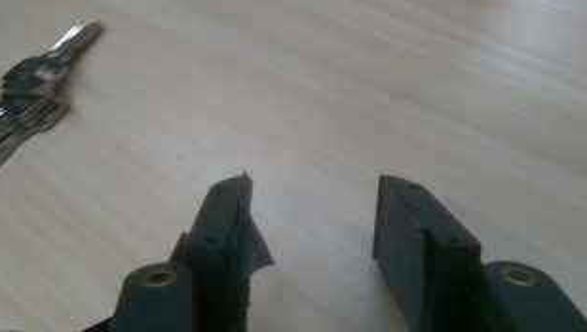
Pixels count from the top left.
Query: what is distance between the surface at 295,147 and the surface at 361,65
Result: 4.2 cm
Query: what is distance between the surface at 470,329 and the surface at 582,296
Result: 5.4 cm
Query: what is distance between the surface at 405,230 and the surface at 348,304
Result: 4.0 cm
Query: Which of the surface at 405,230 and the surface at 358,279 is the camera farther from?
Result: The surface at 358,279
Query: The surface at 348,304 is how far from the camera?
Result: 11.1 cm
